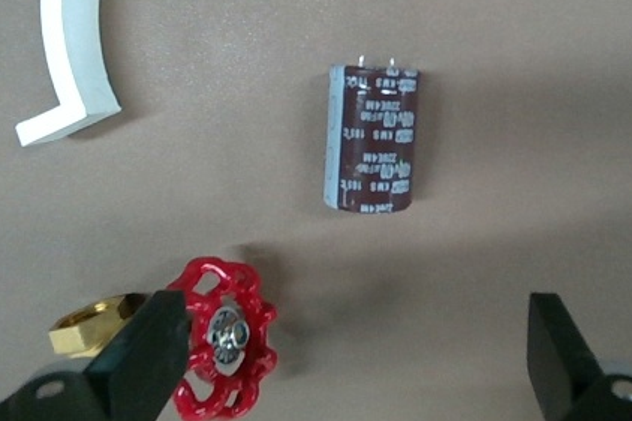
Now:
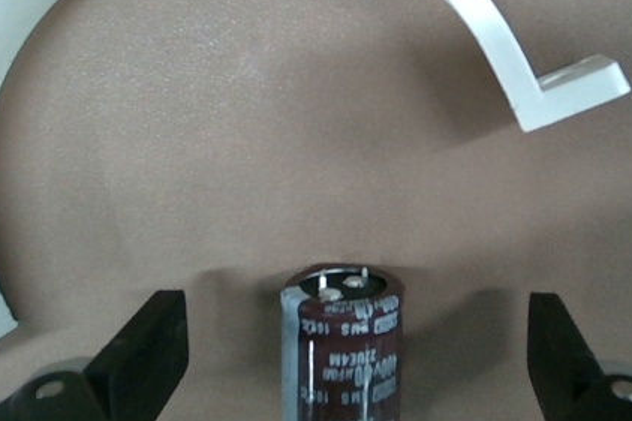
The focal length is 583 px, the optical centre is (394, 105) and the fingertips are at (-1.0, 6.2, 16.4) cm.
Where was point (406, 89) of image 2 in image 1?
out of view
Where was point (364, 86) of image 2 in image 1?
out of view
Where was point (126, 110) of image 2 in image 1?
out of view
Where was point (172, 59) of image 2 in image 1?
out of view
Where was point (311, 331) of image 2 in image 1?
[353, 85]
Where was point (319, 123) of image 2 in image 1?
out of view
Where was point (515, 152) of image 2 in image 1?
out of view
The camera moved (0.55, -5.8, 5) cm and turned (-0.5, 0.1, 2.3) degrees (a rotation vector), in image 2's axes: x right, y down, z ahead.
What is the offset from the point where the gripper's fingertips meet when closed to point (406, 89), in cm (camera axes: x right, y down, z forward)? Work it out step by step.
In image 1: out of view, so can't triangulate
Depth by eye ≈ 15.4 cm
Right of the camera = (x − centre x) × depth / focal length = (406 − 394) × 15.4 / 583 = 0.3 cm
Down from the camera = (y − centre y) × depth / focal length = (89 − 105) × 15.4 / 583 = -0.4 cm
Offset = (right, down, depth) − fingertips = (0.3, -0.4, 15.4) − (-1.0, 6.2, 16.4) = (1.3, -6.6, -1.0) cm
Between the fingers? no
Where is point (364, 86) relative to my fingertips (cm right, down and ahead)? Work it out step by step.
In image 1: out of view, so can't triangulate
Depth by eye ≈ 15.4 cm
Right of the camera = (x − centre x) × depth / focal length = (364 − 394) × 15.4 / 583 = -0.8 cm
Down from the camera = (y − centre y) × depth / focal length = (86 − 105) × 15.4 / 583 = -0.5 cm
Offset = (right, down, depth) − fingertips = (-0.8, -0.5, 15.4) − (-1.0, 6.2, 16.4) = (0.2, -6.7, -1.0) cm
Between the fingers? no
